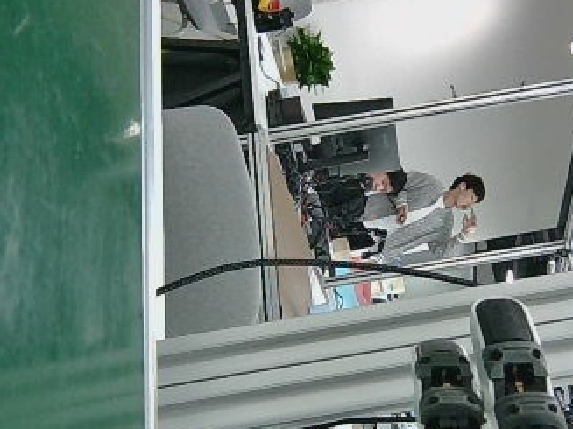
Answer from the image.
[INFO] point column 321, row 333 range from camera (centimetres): 47
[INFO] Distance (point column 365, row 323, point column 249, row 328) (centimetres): 7
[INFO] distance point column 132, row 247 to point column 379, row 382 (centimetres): 18
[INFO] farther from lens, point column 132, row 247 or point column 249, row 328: point column 249, row 328
